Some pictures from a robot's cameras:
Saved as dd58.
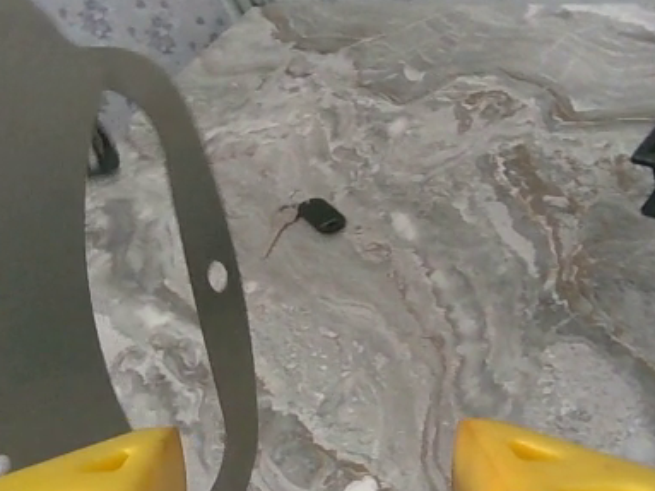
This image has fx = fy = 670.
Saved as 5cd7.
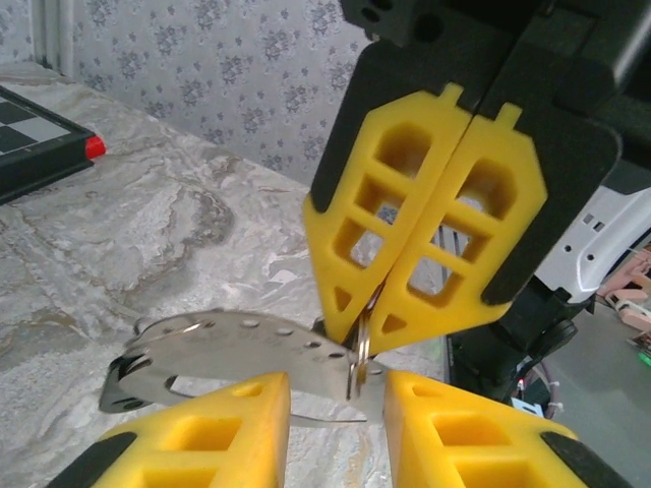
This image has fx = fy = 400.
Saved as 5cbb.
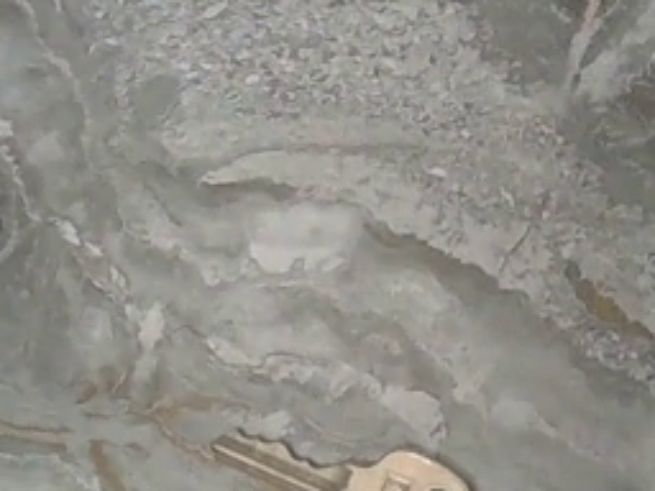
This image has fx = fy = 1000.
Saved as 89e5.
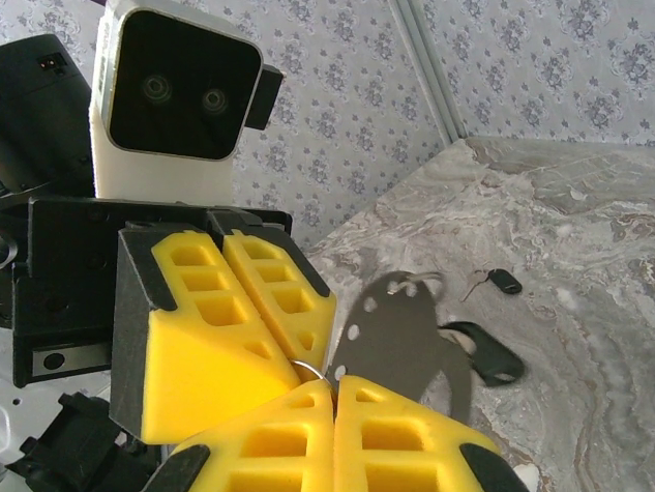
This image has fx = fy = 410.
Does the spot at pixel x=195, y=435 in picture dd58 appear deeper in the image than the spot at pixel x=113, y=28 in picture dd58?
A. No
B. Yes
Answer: A
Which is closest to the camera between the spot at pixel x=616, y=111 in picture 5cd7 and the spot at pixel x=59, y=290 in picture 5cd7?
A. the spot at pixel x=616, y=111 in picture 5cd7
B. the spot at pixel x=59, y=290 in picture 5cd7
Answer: A
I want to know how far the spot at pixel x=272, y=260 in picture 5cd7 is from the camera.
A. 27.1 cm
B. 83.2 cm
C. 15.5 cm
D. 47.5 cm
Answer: D
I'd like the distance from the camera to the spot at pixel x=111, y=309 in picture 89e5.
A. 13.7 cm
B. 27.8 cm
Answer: A
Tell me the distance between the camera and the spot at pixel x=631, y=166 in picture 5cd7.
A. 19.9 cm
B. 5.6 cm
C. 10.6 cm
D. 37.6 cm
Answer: C
